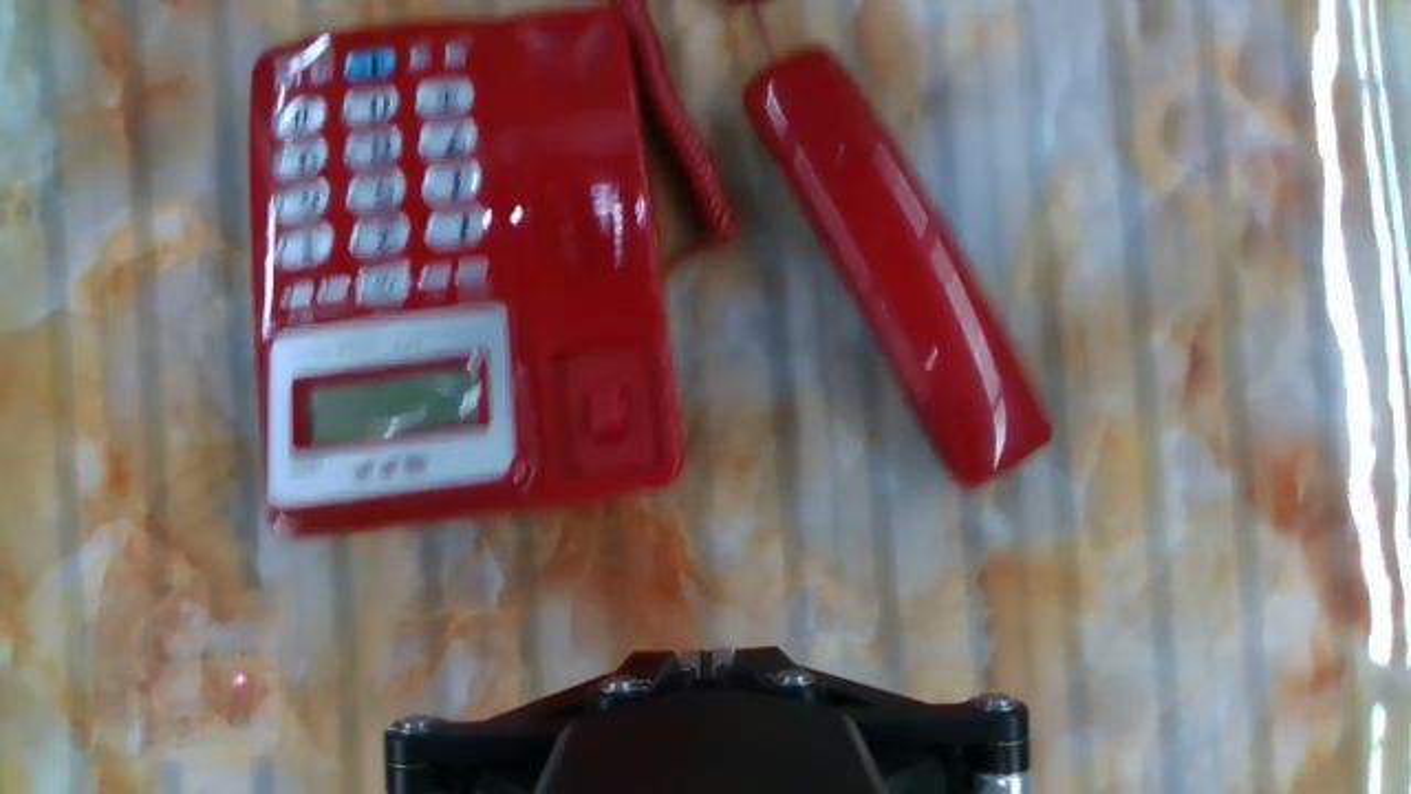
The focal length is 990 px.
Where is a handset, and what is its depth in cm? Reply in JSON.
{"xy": [898, 256], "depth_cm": 40.5}
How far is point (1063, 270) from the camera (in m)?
0.44
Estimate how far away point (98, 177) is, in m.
0.44
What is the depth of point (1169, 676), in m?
0.44
